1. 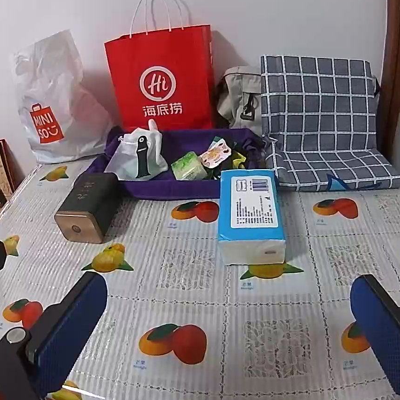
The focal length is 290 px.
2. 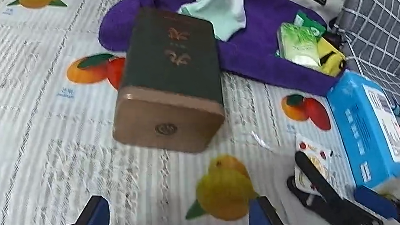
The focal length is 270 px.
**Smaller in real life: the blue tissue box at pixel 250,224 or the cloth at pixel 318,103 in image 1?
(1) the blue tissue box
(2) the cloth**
(1) the blue tissue box

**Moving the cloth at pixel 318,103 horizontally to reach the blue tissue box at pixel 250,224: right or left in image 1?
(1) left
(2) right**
(1) left

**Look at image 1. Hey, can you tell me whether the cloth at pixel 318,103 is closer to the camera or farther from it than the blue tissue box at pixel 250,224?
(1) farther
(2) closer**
(1) farther

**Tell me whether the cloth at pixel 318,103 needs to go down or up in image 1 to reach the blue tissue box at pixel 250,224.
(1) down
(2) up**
(1) down

